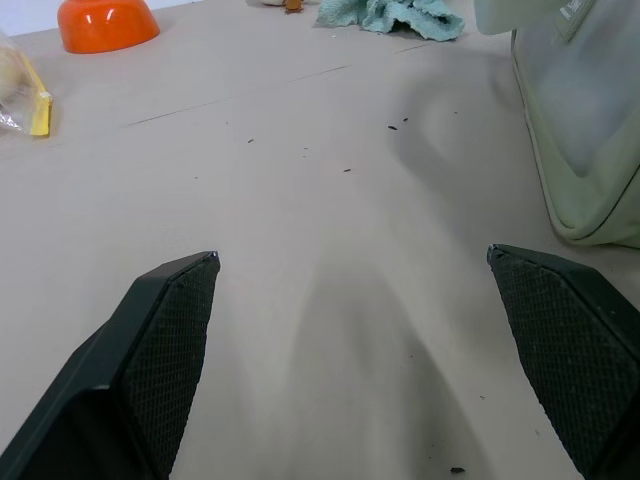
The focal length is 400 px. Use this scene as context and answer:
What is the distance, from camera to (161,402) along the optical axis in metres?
0.067

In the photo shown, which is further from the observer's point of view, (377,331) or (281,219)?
(281,219)

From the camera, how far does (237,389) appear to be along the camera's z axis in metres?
0.118

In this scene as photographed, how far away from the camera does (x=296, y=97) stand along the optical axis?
0.287m

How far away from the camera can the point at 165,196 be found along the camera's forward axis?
20.0 centimetres

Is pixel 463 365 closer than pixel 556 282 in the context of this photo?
No

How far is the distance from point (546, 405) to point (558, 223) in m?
0.106

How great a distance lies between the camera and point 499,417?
106mm

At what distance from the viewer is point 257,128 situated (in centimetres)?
25.3

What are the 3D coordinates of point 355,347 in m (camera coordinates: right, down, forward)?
(0.011, 0.034, 0.127)

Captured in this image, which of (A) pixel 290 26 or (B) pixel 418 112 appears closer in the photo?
(B) pixel 418 112

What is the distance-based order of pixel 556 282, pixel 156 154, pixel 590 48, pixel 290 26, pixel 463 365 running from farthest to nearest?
1. pixel 290 26
2. pixel 156 154
3. pixel 590 48
4. pixel 463 365
5. pixel 556 282

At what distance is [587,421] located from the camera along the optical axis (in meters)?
0.065

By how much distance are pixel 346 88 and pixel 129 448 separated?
0.911 feet

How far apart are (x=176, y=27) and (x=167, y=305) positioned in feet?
1.730

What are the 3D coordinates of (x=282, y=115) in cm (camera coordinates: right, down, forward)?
(-2.5, -8.4, 26.5)

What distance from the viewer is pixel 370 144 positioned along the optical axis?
22.9 centimetres

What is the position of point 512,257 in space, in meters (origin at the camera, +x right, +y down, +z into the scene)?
(0.045, 0.004, 0.092)

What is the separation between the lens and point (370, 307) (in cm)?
13.8

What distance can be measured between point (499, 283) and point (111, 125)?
0.274 meters

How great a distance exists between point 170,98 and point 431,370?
0.281 meters

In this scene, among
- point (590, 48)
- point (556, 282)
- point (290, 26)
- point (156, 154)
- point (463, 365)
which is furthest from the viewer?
point (290, 26)

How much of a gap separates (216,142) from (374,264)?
5.51 inches
